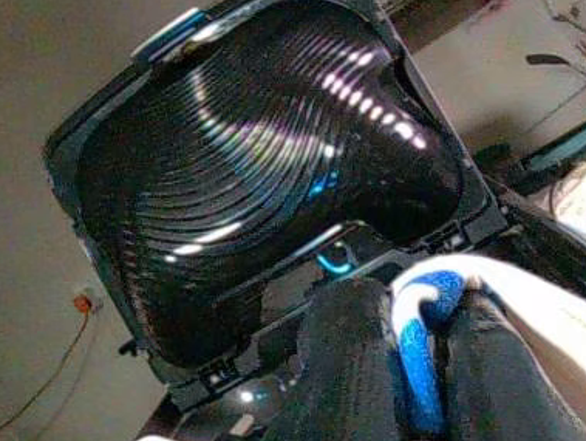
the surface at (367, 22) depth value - 69.5cm
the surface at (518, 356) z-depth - 7.2cm
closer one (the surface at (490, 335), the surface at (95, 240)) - The surface at (490, 335)
